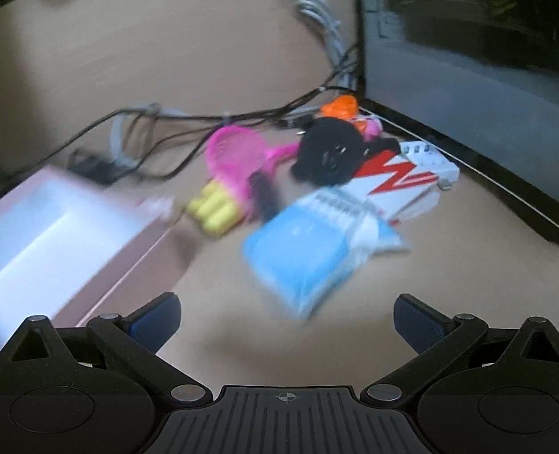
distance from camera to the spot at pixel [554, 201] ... 217 mm
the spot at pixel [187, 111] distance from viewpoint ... 457 mm
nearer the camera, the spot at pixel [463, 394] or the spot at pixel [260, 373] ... The spot at pixel [463, 394]
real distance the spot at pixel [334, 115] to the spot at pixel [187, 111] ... 212 mm
